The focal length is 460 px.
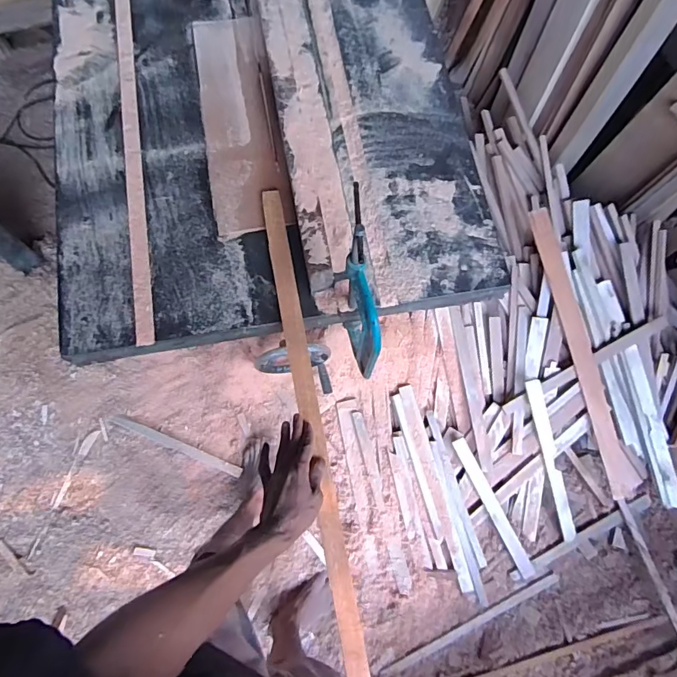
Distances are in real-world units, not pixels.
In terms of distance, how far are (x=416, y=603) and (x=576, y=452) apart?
657mm

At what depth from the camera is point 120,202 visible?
0.782 meters

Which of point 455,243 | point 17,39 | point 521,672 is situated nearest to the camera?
point 455,243

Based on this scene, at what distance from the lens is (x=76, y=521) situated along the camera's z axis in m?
1.252

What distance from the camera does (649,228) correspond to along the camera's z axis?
4.414ft

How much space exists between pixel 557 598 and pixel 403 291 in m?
1.121

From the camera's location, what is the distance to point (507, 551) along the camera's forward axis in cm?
128.8

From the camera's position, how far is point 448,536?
4.200ft

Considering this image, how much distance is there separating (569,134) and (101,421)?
158.6cm

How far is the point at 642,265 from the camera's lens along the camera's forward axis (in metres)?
1.336

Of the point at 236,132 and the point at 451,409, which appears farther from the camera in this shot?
the point at 451,409

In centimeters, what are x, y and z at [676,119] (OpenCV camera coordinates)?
(86.1, -55.8, 121.1)

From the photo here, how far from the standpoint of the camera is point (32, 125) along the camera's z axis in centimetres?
166.1

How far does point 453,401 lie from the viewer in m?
1.316

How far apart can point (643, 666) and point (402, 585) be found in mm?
687

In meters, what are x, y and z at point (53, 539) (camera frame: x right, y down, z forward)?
(-0.785, 0.553, 1.238)

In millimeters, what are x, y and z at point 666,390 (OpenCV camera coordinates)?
(953, 154, 1346)

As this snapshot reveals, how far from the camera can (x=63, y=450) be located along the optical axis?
4.229 ft

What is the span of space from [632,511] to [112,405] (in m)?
1.607

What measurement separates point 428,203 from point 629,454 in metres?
1.017

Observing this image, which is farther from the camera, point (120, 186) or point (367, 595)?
point (367, 595)

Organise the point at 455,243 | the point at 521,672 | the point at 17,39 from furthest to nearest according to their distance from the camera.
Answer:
the point at 17,39 → the point at 521,672 → the point at 455,243
